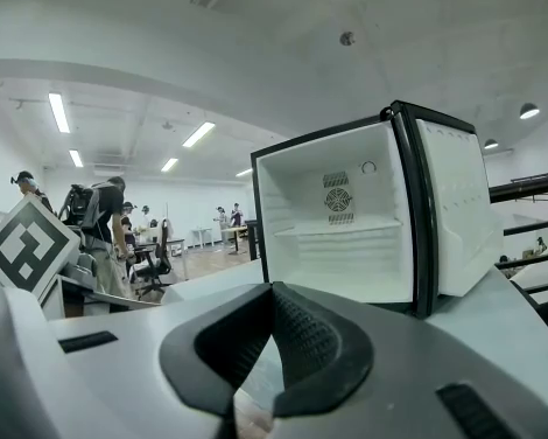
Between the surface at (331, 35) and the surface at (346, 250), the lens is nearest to the surface at (346, 250).
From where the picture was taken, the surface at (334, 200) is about 586 mm away.
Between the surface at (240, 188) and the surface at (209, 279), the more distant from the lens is the surface at (240, 188).
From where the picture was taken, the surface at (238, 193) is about 4987 mm away.
